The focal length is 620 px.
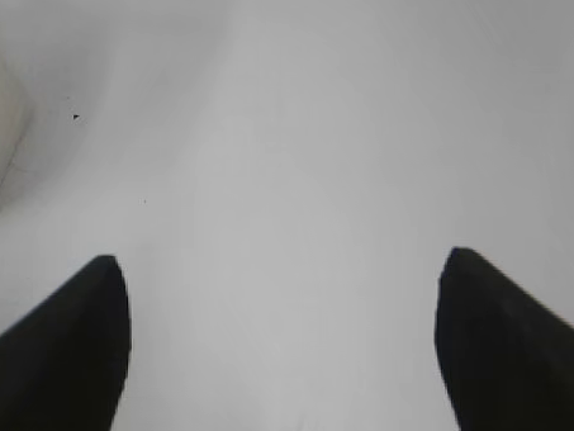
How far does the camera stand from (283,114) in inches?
16.89

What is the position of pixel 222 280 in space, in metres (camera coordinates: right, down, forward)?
(-0.038, 0.038, 0.367)

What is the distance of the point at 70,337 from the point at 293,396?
0.256 metres

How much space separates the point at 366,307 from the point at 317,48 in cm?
20.7

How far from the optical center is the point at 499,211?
0.387 meters

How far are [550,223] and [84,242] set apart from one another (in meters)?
0.284

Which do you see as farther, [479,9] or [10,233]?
[479,9]

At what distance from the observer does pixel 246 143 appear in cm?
41.7

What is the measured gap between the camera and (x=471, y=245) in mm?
375

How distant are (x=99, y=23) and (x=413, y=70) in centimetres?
24.5

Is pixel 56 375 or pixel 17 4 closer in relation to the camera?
pixel 56 375

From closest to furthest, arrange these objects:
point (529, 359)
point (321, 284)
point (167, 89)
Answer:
1. point (529, 359)
2. point (321, 284)
3. point (167, 89)

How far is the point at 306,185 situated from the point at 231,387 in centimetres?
13.3

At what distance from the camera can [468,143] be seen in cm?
41.3

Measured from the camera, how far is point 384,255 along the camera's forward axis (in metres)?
0.373

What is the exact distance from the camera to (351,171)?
0.404 m

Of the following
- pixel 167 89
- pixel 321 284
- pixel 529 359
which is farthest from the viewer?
pixel 167 89

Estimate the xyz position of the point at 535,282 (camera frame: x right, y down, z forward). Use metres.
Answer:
(0.143, 0.038, 0.363)

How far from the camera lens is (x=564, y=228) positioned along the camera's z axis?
0.379m

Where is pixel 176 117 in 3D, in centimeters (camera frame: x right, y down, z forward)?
(-7.7, -6.8, 43.0)

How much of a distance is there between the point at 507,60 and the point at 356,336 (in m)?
0.241

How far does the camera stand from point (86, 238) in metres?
0.383

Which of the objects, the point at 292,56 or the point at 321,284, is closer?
the point at 321,284
